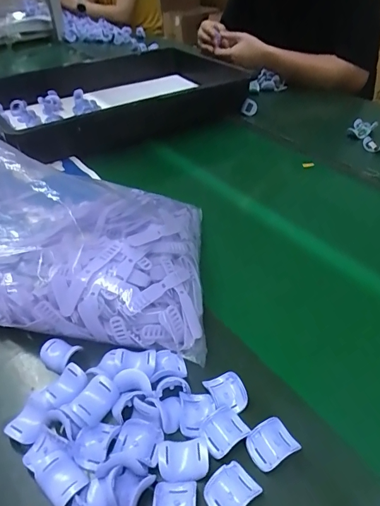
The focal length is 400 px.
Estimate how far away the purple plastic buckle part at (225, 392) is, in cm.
35.6
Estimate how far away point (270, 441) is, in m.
0.310
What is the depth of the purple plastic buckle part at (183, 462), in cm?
31.2
